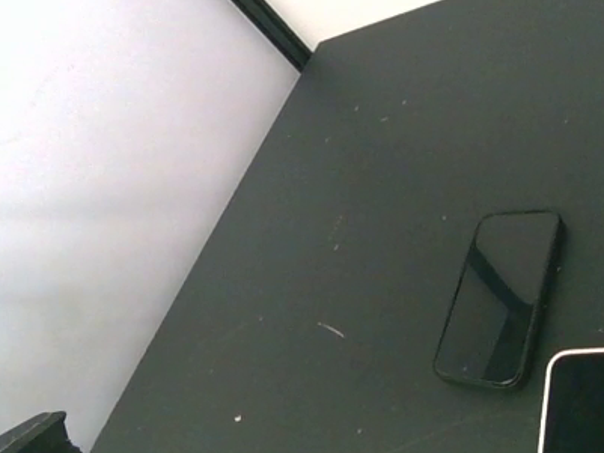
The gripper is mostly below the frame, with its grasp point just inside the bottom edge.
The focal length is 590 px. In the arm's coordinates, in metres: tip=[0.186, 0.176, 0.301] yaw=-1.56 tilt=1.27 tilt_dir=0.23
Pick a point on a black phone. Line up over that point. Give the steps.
Black phone: at (487, 343)
Going straight down, the gripper lands: below the picture
Error right in the picture ≈ -0.088 m
Error up in the picture ≈ 0.199 m
Picture right, in the arm's axes = (cos(yaw), sin(yaw)) = (cos(-1.56), sin(-1.56)) = (0.011, -1.000)
Picture up, in the arm's axes = (-sin(yaw), cos(yaw)) = (1.000, 0.011)
Move = error right · picture right + error up · picture up = -0.088 · (0.011, -1.000) + 0.199 · (1.000, 0.011) = (0.198, 0.090) m
Goal = tip + move = (0.186, 0.176) + (0.198, 0.090) = (0.384, 0.266) m
Length of the move = √(0.198² + 0.090²) = 0.217 m
Lined up before the move (within 0.02 m)? 0.217 ≥ 0.02, so no
